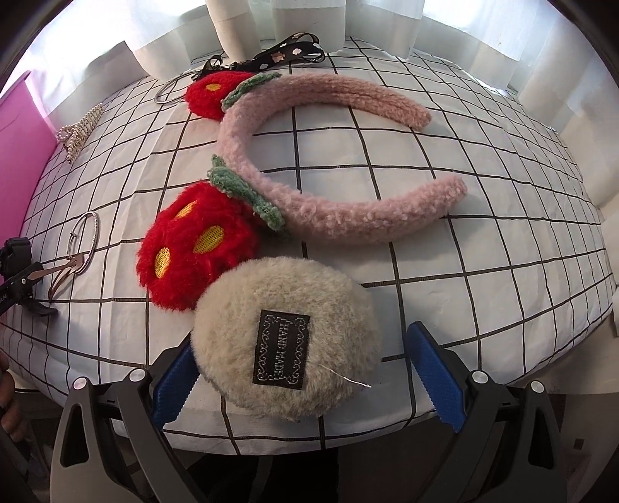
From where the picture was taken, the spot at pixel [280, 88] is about 14 centimeters away.
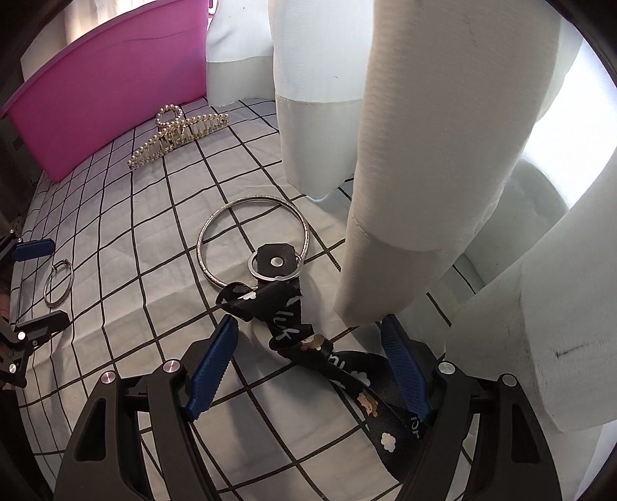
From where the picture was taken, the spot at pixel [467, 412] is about 5 centimeters away.
